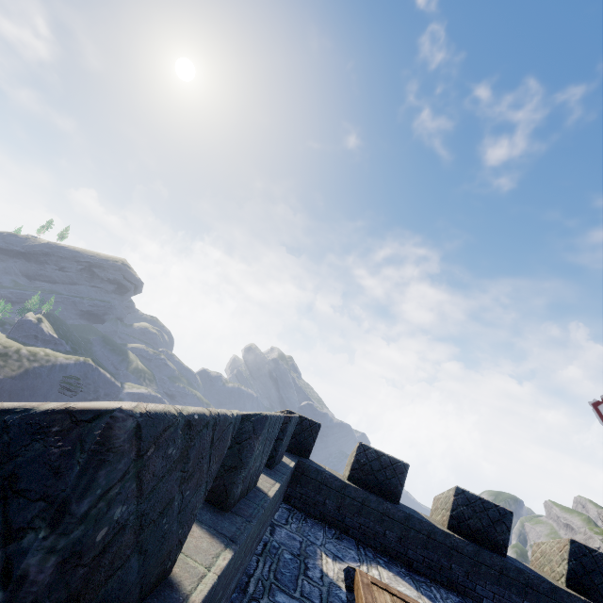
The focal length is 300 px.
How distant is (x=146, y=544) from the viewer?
1343 millimetres

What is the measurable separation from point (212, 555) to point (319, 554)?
442cm

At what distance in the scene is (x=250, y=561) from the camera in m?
4.24

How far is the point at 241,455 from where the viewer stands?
3.10 metres

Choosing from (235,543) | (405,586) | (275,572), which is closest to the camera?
(235,543)

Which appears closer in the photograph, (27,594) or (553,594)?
(27,594)

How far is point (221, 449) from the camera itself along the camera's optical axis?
193cm

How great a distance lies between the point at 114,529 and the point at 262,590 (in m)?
3.98

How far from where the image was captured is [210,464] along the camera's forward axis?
181 centimetres

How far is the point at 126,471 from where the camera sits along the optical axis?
3.26 feet

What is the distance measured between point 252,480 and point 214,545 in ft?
4.80

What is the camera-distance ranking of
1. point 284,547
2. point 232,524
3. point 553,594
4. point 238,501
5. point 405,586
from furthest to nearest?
1. point 553,594
2. point 405,586
3. point 284,547
4. point 238,501
5. point 232,524

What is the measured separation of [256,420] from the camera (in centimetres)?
321

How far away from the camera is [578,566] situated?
671 centimetres

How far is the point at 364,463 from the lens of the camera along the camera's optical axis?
776cm

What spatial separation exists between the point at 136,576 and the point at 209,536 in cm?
123

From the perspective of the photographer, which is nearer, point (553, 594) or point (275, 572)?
point (275, 572)

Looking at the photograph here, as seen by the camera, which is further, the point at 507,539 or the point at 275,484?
the point at 507,539

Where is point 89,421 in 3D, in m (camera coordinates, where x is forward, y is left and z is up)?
(0.89, 0.63, -0.35)

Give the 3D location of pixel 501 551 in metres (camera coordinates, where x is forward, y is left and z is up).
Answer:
(6.91, -4.59, -5.73)

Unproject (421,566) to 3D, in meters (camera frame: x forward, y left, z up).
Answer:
(6.71, -2.68, -5.91)

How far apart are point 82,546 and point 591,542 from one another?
389ft

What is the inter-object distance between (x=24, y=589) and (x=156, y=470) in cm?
45
